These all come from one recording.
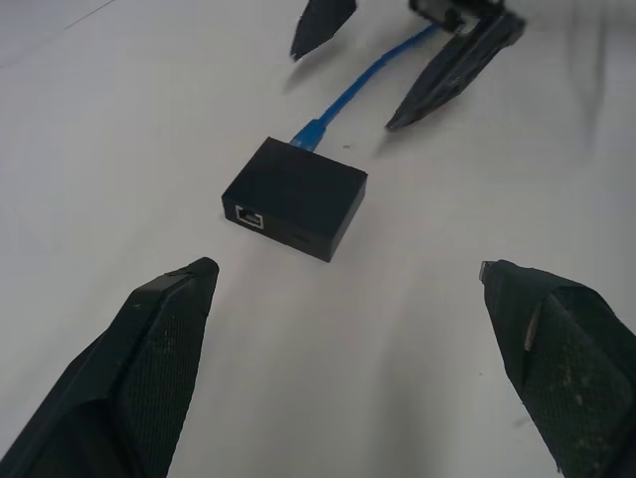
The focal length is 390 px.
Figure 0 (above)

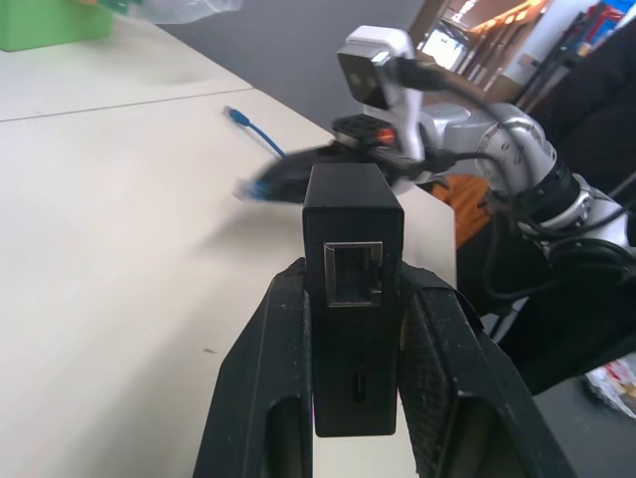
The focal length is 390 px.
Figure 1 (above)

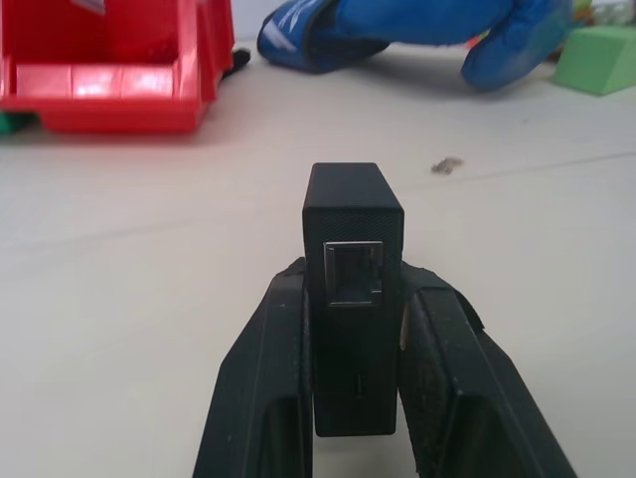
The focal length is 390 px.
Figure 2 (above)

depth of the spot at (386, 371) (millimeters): 84
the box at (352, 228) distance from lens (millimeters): 78
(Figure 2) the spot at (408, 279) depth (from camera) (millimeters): 82
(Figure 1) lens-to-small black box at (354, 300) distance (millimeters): 81
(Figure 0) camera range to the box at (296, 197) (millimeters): 184
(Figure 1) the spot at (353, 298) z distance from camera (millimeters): 81
